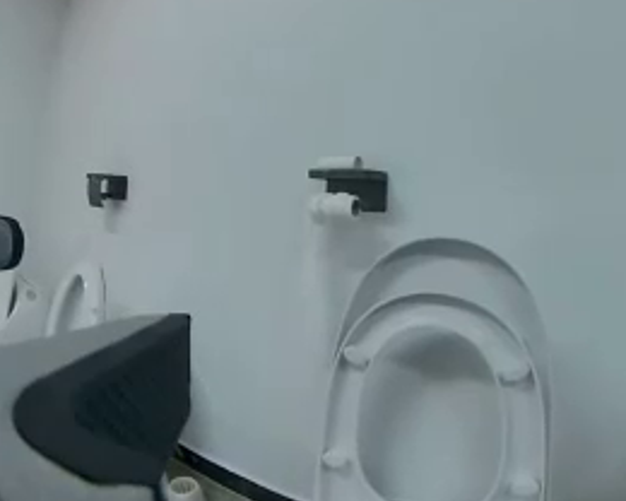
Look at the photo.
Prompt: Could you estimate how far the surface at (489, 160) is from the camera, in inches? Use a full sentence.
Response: The depth of the surface at (489, 160) is 27.6 inches.

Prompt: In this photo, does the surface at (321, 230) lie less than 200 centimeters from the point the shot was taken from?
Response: Yes.

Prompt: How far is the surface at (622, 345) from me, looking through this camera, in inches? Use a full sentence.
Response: In this image, the depth of the surface at (622, 345) is roughly 23.4 inches.

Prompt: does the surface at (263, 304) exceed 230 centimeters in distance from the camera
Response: No.

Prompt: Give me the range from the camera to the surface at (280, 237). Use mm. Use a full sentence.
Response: The camera sees the surface at (280, 237) at a depth of 1027 millimeters.

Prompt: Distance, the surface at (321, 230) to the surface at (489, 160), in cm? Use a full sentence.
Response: Measured point to point, the surface at (321, 230) and the surface at (489, 160) are 45.4 centimeters apart.

